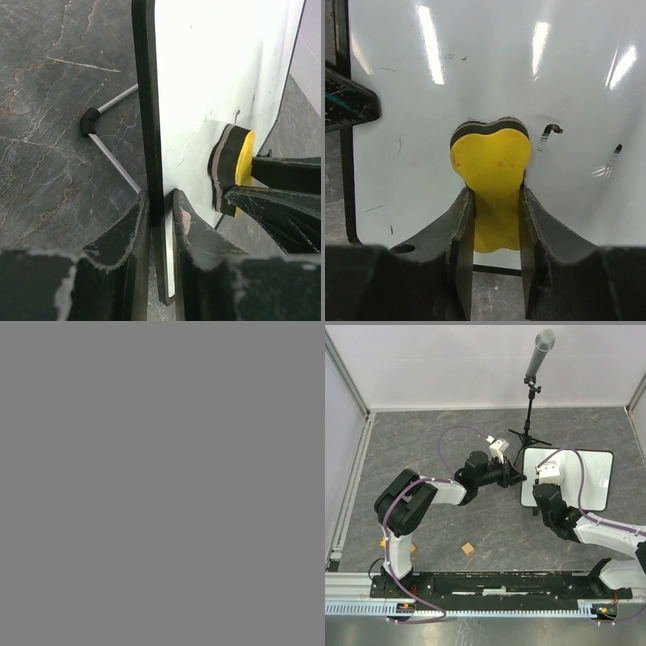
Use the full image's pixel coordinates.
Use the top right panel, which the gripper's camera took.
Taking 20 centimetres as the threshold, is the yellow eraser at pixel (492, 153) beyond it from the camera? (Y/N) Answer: N
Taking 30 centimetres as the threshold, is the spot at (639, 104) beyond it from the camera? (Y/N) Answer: N
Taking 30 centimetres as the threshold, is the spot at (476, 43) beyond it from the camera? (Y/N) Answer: N
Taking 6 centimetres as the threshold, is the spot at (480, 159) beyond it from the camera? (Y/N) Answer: Y
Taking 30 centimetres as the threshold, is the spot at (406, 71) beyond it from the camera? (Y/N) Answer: N
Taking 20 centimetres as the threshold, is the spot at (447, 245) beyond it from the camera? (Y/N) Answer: N
